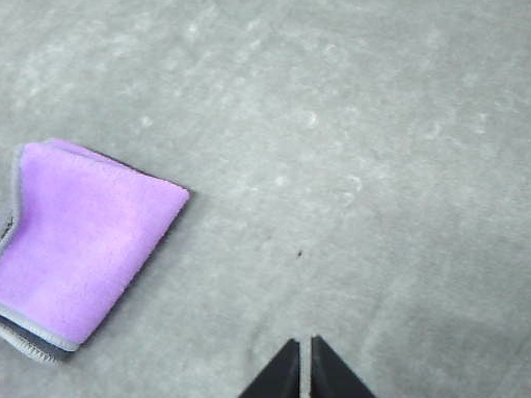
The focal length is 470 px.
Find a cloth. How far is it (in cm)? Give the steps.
Location: (72, 244)
Edge pixels: (19, 351), (110, 159)
Span in pixels = sqrt((110 - 19)^2 + (351 - 159)^2) = 212 px
Real span: about 13.6 cm
Distance from the camera = focal length * real span / span in pixels = 470 * 13.6 / 212 = 30.2 cm
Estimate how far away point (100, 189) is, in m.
0.314
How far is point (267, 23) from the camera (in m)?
0.379
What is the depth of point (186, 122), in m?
0.351
